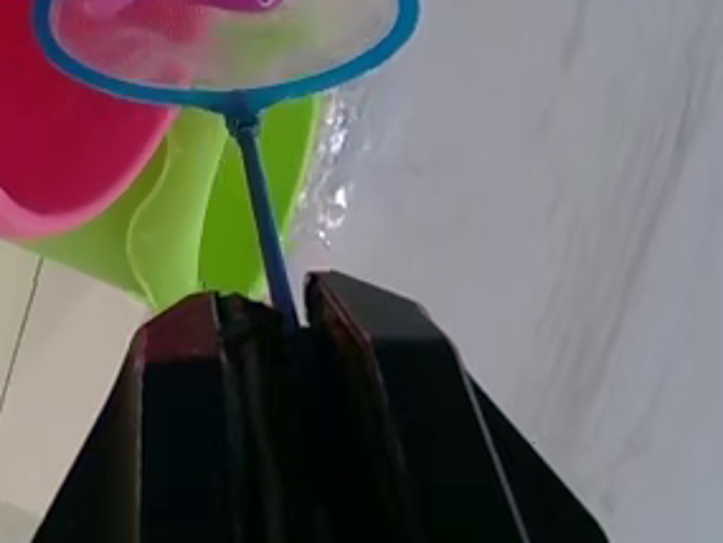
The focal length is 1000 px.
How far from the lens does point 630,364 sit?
675mm

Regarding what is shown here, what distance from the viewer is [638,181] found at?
26.48 inches

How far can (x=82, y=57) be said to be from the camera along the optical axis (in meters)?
0.16

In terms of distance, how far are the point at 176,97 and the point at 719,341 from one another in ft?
1.87

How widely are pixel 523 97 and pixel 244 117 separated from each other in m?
0.53

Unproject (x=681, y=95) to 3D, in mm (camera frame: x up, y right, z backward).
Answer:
(114, 203, -671)

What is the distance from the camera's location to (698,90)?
26.39 inches

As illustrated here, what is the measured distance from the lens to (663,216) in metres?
0.67

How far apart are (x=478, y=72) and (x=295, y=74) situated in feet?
1.74

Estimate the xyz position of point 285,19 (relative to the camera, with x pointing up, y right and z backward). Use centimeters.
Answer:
(4.6, -1.4, -18.0)

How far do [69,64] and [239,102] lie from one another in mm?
30

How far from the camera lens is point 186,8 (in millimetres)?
172

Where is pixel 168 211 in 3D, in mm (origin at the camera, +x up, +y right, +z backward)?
(18, -58, -293)

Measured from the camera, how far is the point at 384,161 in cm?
68.4

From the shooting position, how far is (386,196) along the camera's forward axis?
0.69 metres

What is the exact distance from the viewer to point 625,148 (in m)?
0.67

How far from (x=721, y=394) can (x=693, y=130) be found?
0.553 ft
